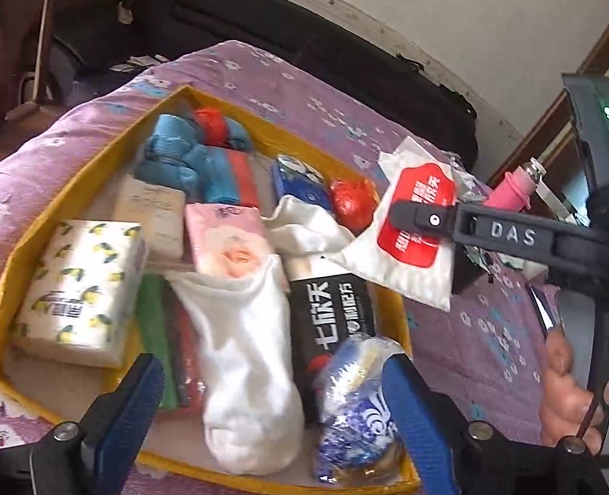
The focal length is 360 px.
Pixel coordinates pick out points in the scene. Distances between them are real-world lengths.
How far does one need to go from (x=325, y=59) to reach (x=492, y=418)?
1545 mm

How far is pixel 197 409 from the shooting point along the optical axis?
14.7 centimetres

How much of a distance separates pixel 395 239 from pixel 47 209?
196 mm

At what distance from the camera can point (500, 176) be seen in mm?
1740

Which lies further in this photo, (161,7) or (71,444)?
(161,7)

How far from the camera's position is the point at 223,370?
0.158 m

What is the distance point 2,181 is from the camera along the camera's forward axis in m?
0.175

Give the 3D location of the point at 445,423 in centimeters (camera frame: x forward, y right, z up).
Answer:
(7.7, 3.6, -4.4)

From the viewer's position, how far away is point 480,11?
4.661ft

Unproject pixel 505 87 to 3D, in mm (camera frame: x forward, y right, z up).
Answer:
(1674, 1181, 930)

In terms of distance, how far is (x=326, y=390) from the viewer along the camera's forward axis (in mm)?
173

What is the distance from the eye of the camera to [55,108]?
664 millimetres

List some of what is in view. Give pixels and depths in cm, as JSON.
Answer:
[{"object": "pink pack", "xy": [226, 235], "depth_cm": 22.4}, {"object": "black pack", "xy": [332, 313], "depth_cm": 21.3}, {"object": "blue-white bag", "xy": [359, 418], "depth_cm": 16.3}, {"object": "lemon-print tissue pack", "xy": [80, 291], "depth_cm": 13.2}, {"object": "white sock", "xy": [244, 389], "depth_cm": 15.3}]

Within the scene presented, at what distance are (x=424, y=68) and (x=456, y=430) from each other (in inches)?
77.70

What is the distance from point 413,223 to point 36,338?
20.5 cm

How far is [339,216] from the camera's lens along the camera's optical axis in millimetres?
340

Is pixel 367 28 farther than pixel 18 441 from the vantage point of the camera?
Yes

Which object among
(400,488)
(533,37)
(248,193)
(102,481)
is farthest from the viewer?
(533,37)
